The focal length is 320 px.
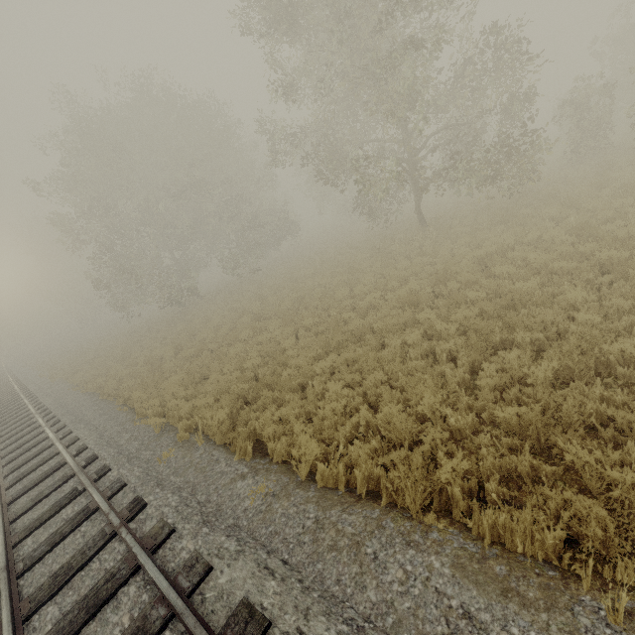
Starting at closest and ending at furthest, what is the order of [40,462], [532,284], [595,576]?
[595,576] < [532,284] < [40,462]

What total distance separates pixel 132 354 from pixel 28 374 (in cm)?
2038

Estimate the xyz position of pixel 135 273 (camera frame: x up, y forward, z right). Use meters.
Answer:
(3.17, 22.83, -13.09)

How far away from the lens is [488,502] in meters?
4.08

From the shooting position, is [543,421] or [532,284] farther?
[532,284]

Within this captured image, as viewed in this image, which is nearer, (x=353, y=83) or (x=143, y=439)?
(x=143, y=439)

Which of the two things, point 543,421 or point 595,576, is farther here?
point 543,421

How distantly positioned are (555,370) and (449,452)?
7.93 ft

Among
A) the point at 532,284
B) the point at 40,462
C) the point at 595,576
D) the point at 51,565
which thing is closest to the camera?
the point at 595,576

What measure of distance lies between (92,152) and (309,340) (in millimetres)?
21869

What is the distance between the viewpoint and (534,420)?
4.36 meters

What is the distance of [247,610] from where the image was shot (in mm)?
3471

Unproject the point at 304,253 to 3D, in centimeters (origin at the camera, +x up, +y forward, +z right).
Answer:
(616, 3058, -129)

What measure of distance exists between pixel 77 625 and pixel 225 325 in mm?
12871

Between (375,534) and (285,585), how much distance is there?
1.19 metres

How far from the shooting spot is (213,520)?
4992 millimetres

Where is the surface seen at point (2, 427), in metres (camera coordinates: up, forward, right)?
(-5.38, 15.59, -15.47)

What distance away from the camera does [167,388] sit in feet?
36.6

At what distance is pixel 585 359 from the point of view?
16.5 ft

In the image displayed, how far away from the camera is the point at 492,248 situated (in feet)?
35.4

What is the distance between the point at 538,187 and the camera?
1677 cm

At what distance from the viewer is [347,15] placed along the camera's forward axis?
39.8 ft
